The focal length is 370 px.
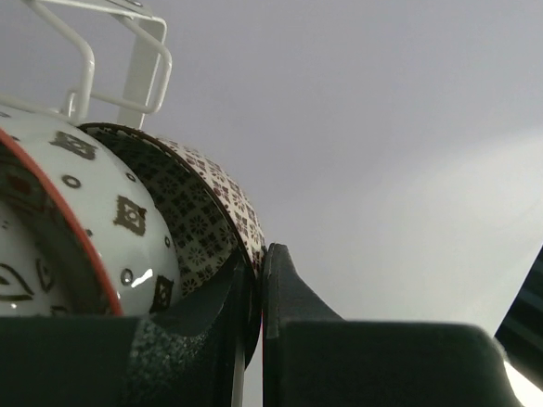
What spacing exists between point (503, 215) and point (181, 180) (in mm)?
604

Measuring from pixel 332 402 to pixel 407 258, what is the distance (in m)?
0.572

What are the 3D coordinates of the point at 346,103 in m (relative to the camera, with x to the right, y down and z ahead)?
(0.093, -0.123, 0.448)

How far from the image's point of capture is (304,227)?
0.489 m

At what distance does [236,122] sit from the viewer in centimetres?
41.9

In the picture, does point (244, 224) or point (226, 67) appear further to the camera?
point (226, 67)

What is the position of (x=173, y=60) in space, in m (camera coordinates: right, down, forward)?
(-0.102, -0.149, 0.380)

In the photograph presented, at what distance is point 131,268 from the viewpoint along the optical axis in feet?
0.293

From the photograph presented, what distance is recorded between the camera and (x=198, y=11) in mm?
371

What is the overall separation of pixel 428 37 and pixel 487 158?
0.211 m

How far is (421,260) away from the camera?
569 millimetres

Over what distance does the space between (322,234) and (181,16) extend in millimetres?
312

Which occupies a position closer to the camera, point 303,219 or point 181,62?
point 181,62

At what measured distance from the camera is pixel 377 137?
1.557ft

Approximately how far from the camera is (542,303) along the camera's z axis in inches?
85.66

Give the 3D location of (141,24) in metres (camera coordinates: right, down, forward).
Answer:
(-0.057, -0.078, 0.159)

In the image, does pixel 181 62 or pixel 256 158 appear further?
pixel 256 158

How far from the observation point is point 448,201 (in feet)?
1.785

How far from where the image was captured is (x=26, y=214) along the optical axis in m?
0.082

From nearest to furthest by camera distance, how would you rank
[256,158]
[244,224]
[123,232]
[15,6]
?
[123,232]
[244,224]
[15,6]
[256,158]

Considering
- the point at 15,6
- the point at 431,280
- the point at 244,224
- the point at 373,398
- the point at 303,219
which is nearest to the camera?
the point at 373,398

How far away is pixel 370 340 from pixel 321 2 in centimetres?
43.9

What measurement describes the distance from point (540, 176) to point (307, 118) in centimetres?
42.5
